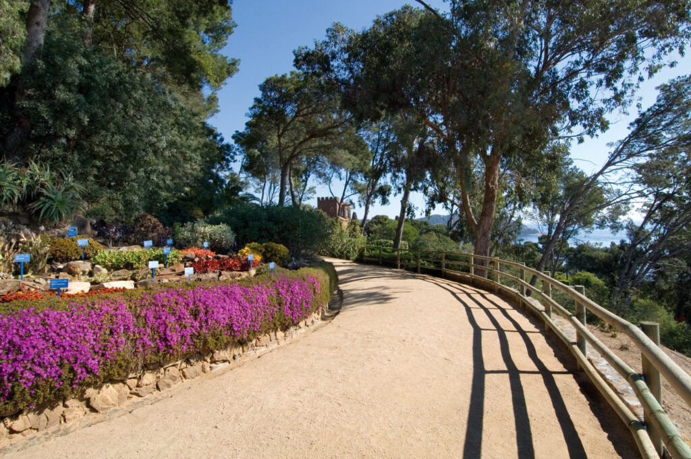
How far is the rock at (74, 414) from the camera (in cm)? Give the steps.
Opposite edges: (62, 415), (85, 413)
Real size ≈ 21.7 cm
Apparent size = sqrt((85 - 62)^2 + (415 - 413)^2) = 23 px
Focal length ≈ 360 px
Depth = focal length * real size / apparent size = 360 * 21.7 / 23 = 339.7 cm
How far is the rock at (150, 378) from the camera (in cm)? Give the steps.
Opposite edges: (138, 381), (162, 375)
Real size ≈ 27.9 cm
Apparent size = sqrt((162 - 138)^2 + (381 - 375)^2) = 25 px
Depth = focal length * real size / apparent size = 360 * 27.9 / 25 = 401.8 cm
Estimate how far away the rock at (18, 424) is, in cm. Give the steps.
Opposite edges: (8, 428), (29, 419)
Real size ≈ 19.4 cm
Apparent size = sqrt((29 - 8)^2 + (428 - 419)^2) = 23 px
Depth = focal length * real size / apparent size = 360 * 19.4 / 23 = 303.7 cm
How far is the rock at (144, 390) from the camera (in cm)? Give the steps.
Opposite edges: (130, 393), (156, 388)
Real size ≈ 29.0 cm
Apparent size = sqrt((156 - 130)^2 + (393 - 388)^2) = 26 px
Depth = focal length * real size / apparent size = 360 * 29.0 / 26 = 401.5 cm
